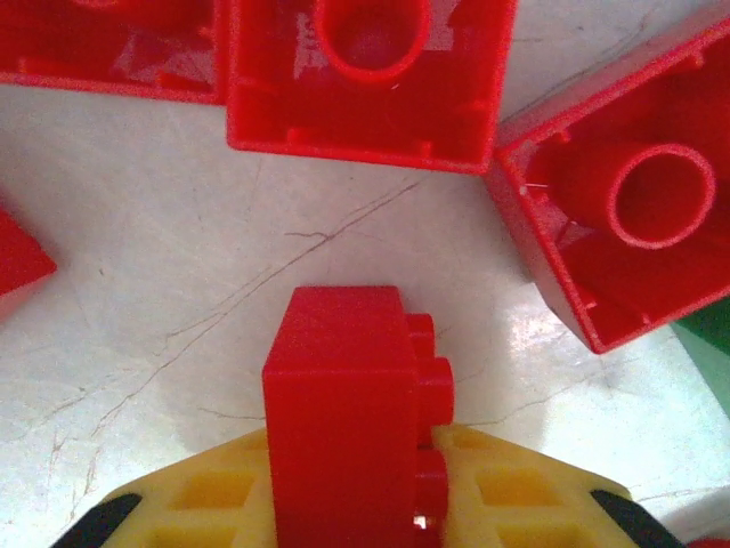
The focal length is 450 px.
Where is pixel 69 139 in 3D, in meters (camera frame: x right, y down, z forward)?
(-0.050, -0.023, 0.077)

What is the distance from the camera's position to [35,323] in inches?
3.44

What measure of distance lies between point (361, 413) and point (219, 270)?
4.2 cm

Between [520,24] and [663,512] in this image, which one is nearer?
[520,24]

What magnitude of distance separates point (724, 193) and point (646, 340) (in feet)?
0.113

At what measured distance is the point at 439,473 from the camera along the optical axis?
0.207 ft

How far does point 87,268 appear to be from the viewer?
0.275 feet

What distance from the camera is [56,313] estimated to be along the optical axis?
8.7 cm

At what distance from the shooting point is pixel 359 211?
0.258 ft

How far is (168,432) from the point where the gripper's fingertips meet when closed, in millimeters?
41

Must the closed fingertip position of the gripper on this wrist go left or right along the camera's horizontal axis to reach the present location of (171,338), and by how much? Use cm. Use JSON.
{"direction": "left", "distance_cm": 3.7}

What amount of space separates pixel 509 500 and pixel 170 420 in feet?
0.221

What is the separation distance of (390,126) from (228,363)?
0.054 meters

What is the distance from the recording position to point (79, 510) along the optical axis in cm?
10.2

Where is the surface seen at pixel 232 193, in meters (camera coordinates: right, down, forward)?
(-0.022, -0.014, 0.079)

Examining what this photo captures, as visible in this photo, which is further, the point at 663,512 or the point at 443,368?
the point at 663,512

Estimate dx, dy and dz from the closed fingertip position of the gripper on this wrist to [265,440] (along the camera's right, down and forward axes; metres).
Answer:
(-0.018, -0.006, -0.013)

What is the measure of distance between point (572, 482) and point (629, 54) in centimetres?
6.4

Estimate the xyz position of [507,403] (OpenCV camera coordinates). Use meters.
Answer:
(0.030, 0.026, 0.089)

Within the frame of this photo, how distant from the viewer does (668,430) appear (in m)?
0.091

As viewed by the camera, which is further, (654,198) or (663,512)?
(663,512)

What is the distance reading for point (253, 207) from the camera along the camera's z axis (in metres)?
0.079

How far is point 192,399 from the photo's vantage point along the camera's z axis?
3.60 inches

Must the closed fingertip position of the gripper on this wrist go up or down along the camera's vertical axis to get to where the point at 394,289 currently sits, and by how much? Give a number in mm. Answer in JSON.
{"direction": "up", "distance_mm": 33}
